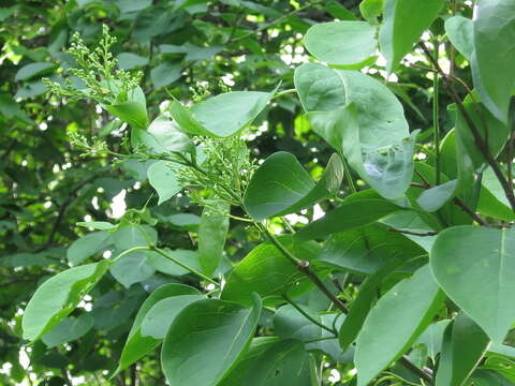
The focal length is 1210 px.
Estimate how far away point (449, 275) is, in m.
0.687
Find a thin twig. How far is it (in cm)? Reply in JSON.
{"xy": [304, 269], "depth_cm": 86.1}
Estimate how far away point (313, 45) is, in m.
0.827
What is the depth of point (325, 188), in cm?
77.8
